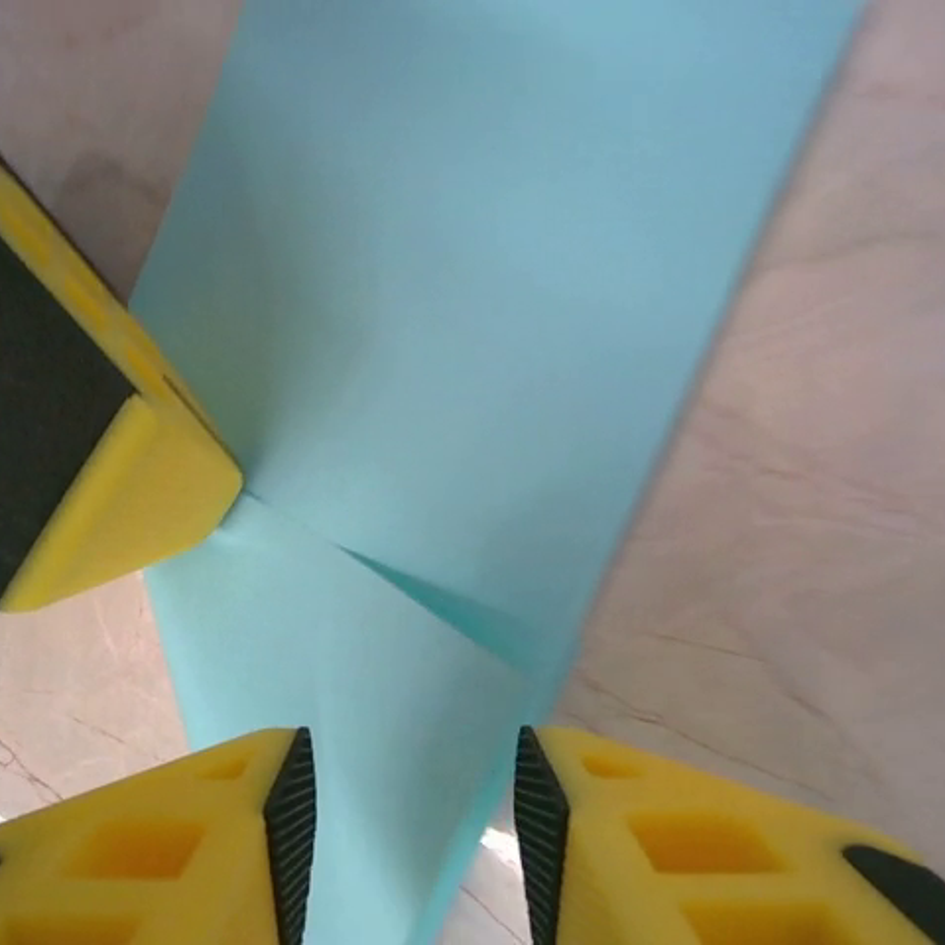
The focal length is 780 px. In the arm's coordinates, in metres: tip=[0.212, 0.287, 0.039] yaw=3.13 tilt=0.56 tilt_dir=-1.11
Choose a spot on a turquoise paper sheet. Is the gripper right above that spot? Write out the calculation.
Turquoise paper sheet: at (461, 227)
Where the gripper would land: (467, 702)
Error right in the image ≈ 0.001 m
Error up in the image ≈ 0.076 m
Image right, in the arm's axes = (cos(yaw), sin(yaw)) = (cos(3.13), sin(3.13)) = (-1.000, 0.012)
Image up, in the arm's axes = (-sin(yaw), cos(yaw)) = (-0.012, -1.000)
Move = error right × image right + error up × image up = 0.001 × (-1.000, 0.012) + 0.076 × (-0.012, -1.000) = (-0.002, -0.076) m
New position = tip + move = (0.212, 0.287) + (-0.002, -0.076) = (0.210, 0.211) m
Length of the move = √((-0.002)² + (-0.076)²) = 0.076 m
Lined up (within 0.02 m)? 0.076 ≥ 0.02, so no
